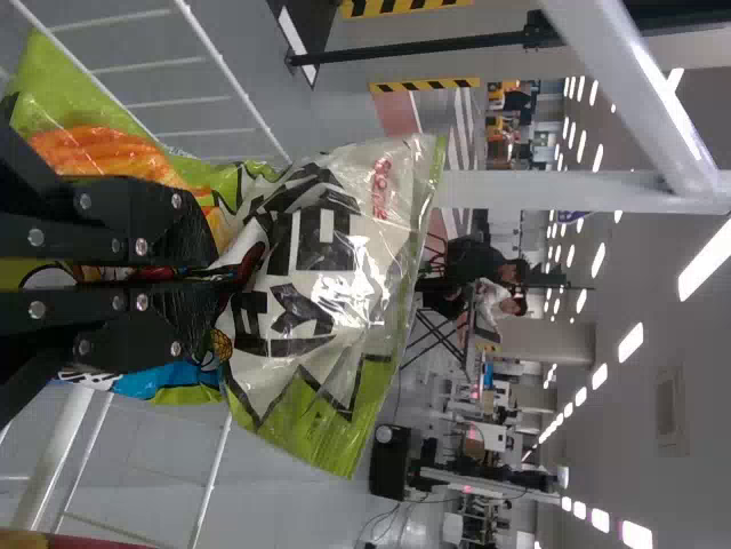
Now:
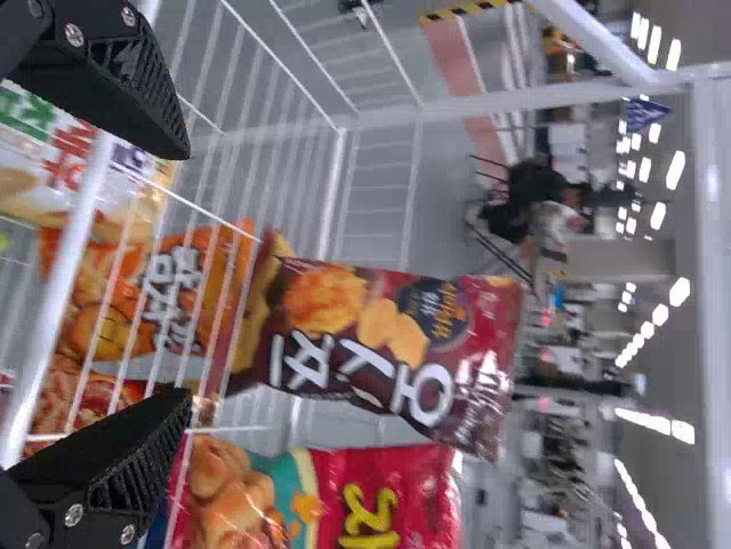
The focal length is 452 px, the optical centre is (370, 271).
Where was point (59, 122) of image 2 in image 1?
out of view
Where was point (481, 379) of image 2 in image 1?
out of view
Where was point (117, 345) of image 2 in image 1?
out of view
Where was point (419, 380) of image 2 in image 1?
out of view
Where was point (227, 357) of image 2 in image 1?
out of view
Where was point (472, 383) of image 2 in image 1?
out of view
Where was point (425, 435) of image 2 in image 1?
out of view
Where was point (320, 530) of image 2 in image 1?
out of view
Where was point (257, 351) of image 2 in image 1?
out of view
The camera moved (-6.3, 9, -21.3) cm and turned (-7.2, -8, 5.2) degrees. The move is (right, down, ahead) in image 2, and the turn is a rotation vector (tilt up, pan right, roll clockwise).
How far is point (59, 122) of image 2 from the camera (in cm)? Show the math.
In image 1: out of view, so can't triangulate
Depth by eye: about 43.9 cm
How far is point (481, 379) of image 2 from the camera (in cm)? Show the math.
In image 1: out of view, so can't triangulate
Depth by eye: about 36.0 cm
